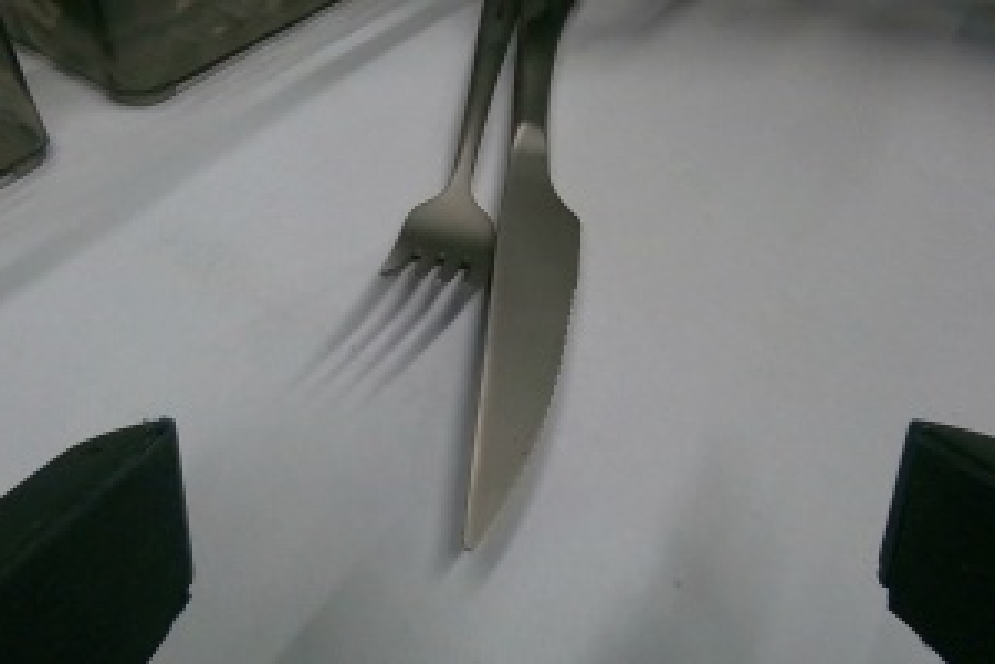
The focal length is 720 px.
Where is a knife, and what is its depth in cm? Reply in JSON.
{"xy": [535, 240], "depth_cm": 17.7}
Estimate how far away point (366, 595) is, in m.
0.125
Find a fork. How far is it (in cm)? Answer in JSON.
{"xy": [442, 240], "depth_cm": 17.7}
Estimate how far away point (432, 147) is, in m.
0.203
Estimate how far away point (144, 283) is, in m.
0.162
